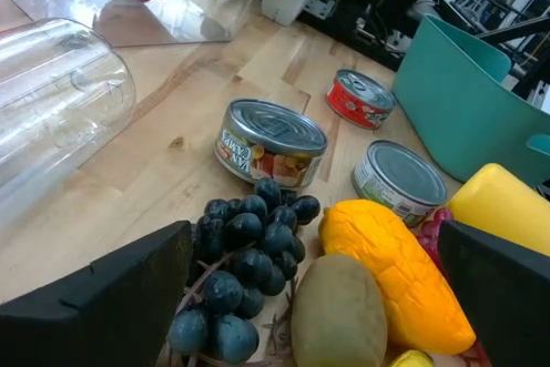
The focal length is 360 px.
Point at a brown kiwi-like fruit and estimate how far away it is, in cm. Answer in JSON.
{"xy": [340, 307], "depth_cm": 17.6}
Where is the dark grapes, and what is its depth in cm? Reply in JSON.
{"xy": [244, 258], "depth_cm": 18.0}
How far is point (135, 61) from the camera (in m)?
0.337
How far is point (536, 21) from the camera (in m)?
0.625
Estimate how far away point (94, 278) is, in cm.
6.8
